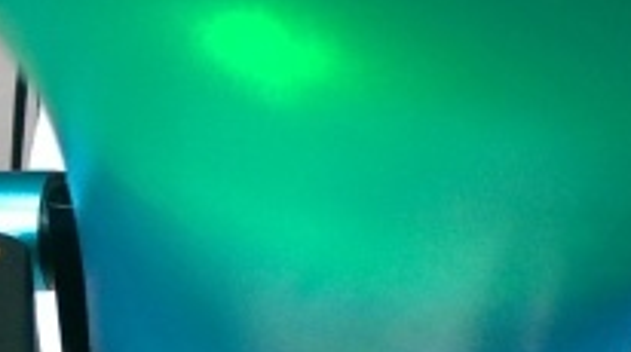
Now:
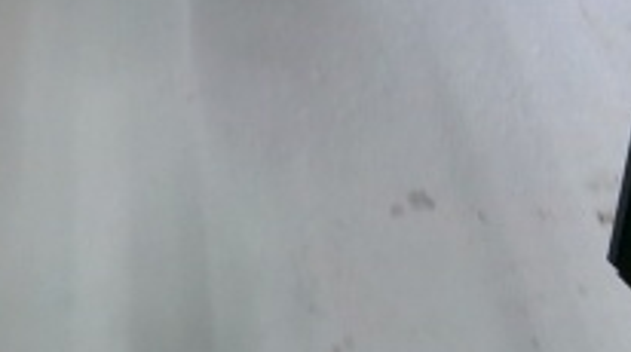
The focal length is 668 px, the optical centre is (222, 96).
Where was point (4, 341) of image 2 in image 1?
out of view
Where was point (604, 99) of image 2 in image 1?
out of view
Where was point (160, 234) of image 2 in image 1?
out of view
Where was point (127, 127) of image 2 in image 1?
out of view
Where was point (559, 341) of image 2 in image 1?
out of view
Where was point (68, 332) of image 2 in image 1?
out of view
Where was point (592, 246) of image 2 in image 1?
out of view
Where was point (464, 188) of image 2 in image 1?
out of view
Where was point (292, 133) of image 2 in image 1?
out of view
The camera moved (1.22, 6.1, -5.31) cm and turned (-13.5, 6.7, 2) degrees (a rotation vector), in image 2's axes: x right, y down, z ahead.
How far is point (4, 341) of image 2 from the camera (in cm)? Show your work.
In image 1: out of view, so can't triangulate
Depth by eye ≈ 20.4 cm
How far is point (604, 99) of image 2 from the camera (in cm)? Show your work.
In image 1: out of view, so can't triangulate
Depth by eye ≈ 25.8 cm
